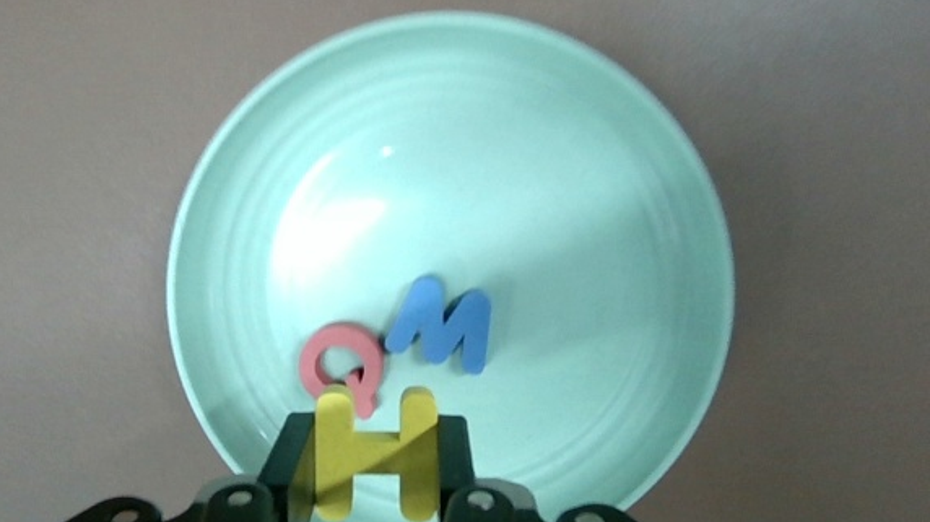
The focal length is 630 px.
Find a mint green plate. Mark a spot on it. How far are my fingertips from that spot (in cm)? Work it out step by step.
Where the fingertips would meet: pixel (375, 469), depth ≈ 16.4 cm
Mint green plate: pixel (472, 150), depth ≈ 23.6 cm
Forward = object depth - fingertip depth = 23.6 - 16.4 = 7.2 cm
Right of the fingertips ≈ 3.2 cm
Down from the fingertips ≈ -9.2 cm
Straight-line distance = sqrt(forward^2 + right^2 + down^2) = sqrt(7.2^2 + 3.2^2 + (-9.2)^2) = 12.1 cm
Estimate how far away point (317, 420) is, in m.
0.151
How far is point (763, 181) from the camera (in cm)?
24.1
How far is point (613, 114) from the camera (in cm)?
22.2
